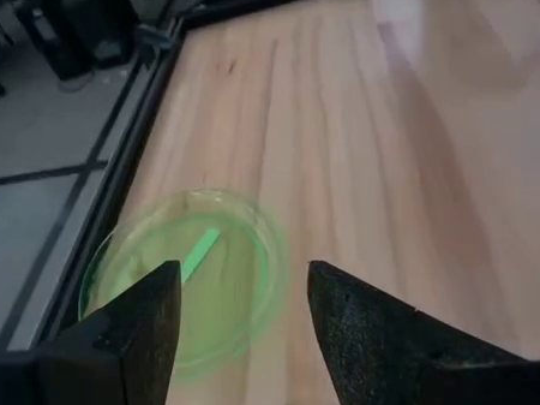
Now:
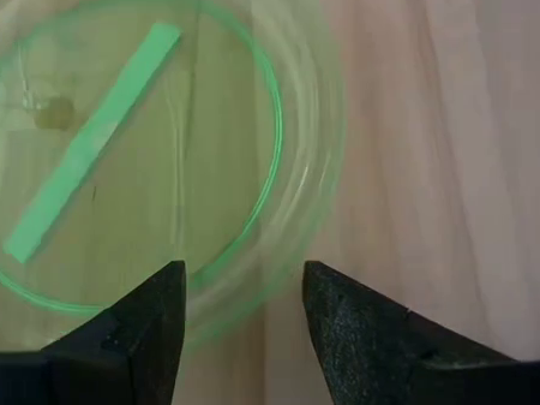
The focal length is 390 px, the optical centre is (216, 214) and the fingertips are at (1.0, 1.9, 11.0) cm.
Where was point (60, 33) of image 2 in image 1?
[165, 233]
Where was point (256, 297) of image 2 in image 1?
[245, 346]
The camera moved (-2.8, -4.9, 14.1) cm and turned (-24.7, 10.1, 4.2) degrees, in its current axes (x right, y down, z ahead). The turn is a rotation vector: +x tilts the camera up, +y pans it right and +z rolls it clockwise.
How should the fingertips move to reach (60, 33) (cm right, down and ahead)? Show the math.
Match in image 1: (165, 233)
Lens distortion: too large to triangulate
Depth by eye ≈ 14.6 cm
Right of the camera = (x - centre x) · depth / focal length = (60 - 216) · 14.6 / 390 = -5.8 cm
Down from the camera = (y - centre y) · depth / focal length = (33 - 214) · 14.6 / 390 = -6.8 cm
Offset = (right, down, depth) - fingertips = (-5.8, -6.8, 14.6) - (1.0, 1.9, 11.0) = (-6.8, -8.7, 3.6) cm
Between the fingers? no
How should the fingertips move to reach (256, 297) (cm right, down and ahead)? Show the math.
Match in image 1: (245, 346)
Lens distortion: small
Without the rotation = (245, 346) rotated by (24.7, -10.1, -4.2) degrees = (178, 173)
Disparity in y = 173 - 297 = -124 px
Pixels from centre = 173 - 214 = -41 px
Depth = (focal length · move down - pixels from centre · move ahead) / disparity = (390 · (-4.9) - (-41) · 14.1) / (-124) = (-1911 - (-578.1)) / (-124) = -1332.9 / (-124) = 10.7 cm
Right of the camera = (x - centre x) · depth / focal length = (256 - 216) · 10.7 / 390 = 1.1 cm
Down from the camera = (y - centre y) · depth / focal length = (297 - 214) · 10.7 / 390 = 2.3 cm
Offset = (right, down, depth) - fingertips = (1.1, 2.3, 10.7) - (1.0, 1.9, 11.0) = (0.1, 0.4, -0.3) cm
Between the fingers? yes
